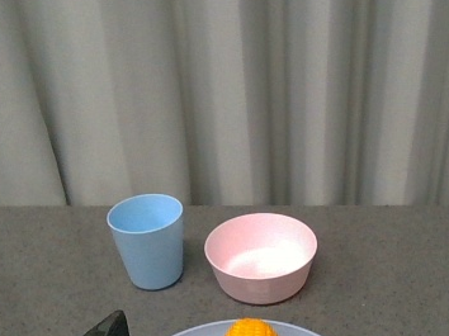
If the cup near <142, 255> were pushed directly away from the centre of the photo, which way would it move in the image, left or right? left
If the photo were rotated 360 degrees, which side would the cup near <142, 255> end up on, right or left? left
